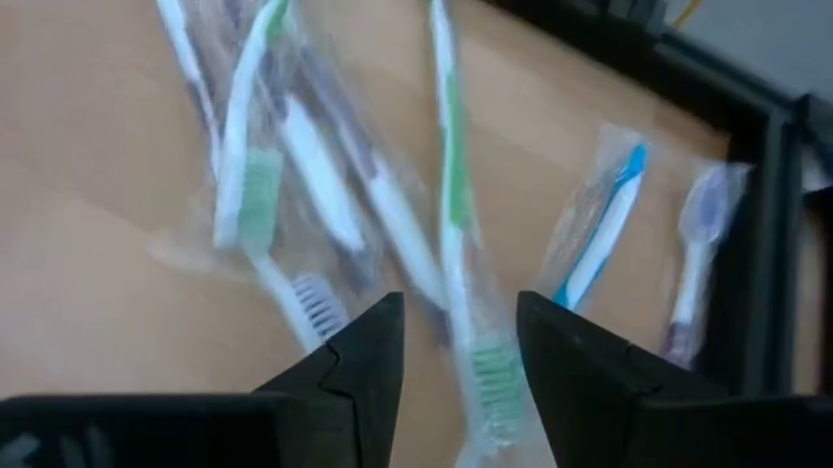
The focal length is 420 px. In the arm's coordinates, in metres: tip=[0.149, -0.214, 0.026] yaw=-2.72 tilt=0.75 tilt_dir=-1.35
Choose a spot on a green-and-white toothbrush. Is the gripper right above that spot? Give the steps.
Green-and-white toothbrush: pixel (453, 195)
Spot straight below the gripper: (431, 327)
Gap right in the picture ≈ 0.007 m
Gap up in the picture ≈ 0.046 m
Picture right, in the arm's axes = (cos(yaw), sin(yaw)) = (cos(-2.72), sin(-2.72)) = (-0.912, -0.409)
Picture up, in the arm's axes = (-sin(yaw), cos(yaw)) = (0.409, -0.912)
Move = gap right * picture right + gap up * picture up = 0.007 * (-0.912, -0.409) + 0.046 * (0.409, -0.912) = (0.012, -0.045) m
Goal = tip + move = (0.149, -0.214) + (0.012, -0.045) = (0.161, -0.259) m
Distance to move = sqrt(0.012^2 + (-0.045)^2) = 0.047 m
Lined up (within 0.02 m)? 0.047 >= 0.02, so no
